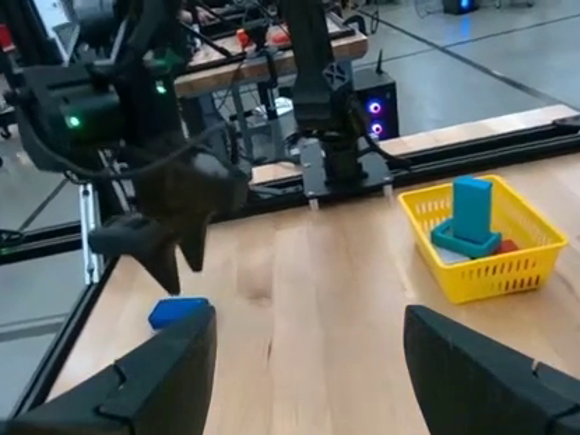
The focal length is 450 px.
How long is the light blue block near (471, 218) at its longest point in mm? 65
How distant is the yellow tray near (515, 272) from the light blue block near (471, 218) in mm? 70
I'd like the distance from the camera to the yellow tray. Answer in mm. 407
